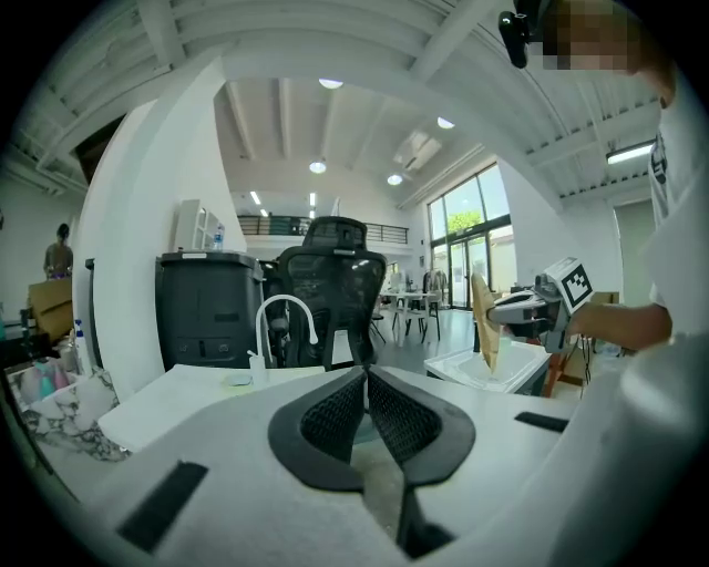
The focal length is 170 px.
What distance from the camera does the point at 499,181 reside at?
11.104 ft

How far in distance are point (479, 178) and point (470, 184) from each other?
1.178 feet

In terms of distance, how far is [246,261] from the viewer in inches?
30.56

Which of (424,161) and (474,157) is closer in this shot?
(474,157)

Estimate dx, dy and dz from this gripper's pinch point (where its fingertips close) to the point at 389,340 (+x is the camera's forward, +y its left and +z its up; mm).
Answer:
(2480, -494, -872)

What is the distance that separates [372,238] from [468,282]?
366.9 centimetres

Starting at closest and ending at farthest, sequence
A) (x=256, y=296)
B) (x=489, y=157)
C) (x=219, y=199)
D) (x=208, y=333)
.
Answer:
1. (x=208, y=333)
2. (x=256, y=296)
3. (x=219, y=199)
4. (x=489, y=157)

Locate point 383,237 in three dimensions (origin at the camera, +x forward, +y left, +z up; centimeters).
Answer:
(630.0, -99.3, 177.2)

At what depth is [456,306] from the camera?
5.111m

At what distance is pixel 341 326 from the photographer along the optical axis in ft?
2.454

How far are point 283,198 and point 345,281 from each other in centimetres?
603.8

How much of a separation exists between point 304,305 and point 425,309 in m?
2.158

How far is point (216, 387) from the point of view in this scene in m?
0.462

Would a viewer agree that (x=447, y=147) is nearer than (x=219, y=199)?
No

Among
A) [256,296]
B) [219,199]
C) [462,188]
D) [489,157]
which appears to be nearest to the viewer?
[256,296]

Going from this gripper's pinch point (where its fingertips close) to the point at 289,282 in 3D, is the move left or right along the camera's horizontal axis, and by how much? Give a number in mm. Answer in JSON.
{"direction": "left", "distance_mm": 296}

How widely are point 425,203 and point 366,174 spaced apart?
8.572 ft

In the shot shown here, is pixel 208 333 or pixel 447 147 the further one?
pixel 447 147

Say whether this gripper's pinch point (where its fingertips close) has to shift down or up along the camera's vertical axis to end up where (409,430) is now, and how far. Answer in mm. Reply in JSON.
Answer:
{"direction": "down", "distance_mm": 18}

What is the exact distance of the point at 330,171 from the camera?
208.79 inches

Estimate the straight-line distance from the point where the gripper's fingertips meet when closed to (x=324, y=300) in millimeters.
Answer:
675

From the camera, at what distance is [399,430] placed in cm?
7.0

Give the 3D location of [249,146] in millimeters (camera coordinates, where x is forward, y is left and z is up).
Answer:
(3903, 3465, 4380)

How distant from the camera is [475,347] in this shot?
0.805 m

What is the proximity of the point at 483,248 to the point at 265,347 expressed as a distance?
5.635 m

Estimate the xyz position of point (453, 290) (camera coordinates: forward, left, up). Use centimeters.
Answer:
(527.3, -326.3, -25.6)

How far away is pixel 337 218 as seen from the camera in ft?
2.340
